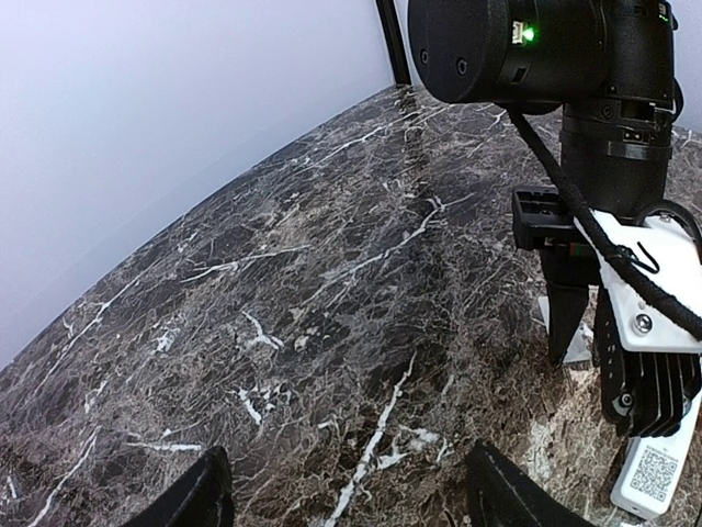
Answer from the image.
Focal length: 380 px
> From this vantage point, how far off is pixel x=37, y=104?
0.384 m
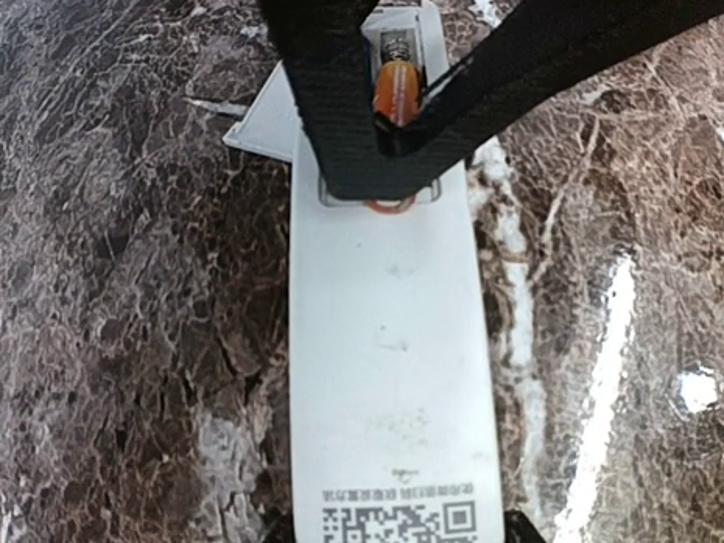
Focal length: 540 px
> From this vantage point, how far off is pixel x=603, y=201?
0.123 m
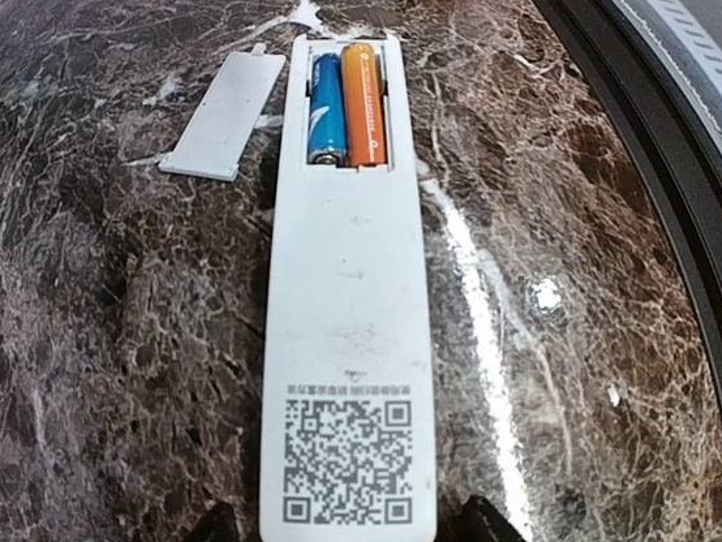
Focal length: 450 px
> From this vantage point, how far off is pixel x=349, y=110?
0.120 m
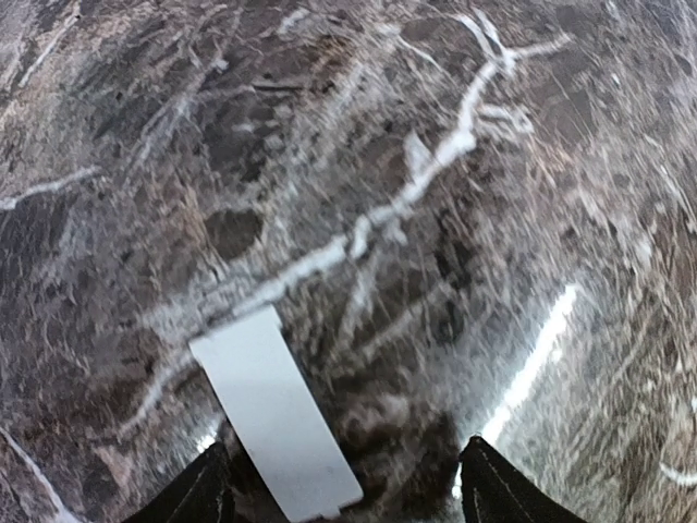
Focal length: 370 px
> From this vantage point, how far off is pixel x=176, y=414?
0.097 m
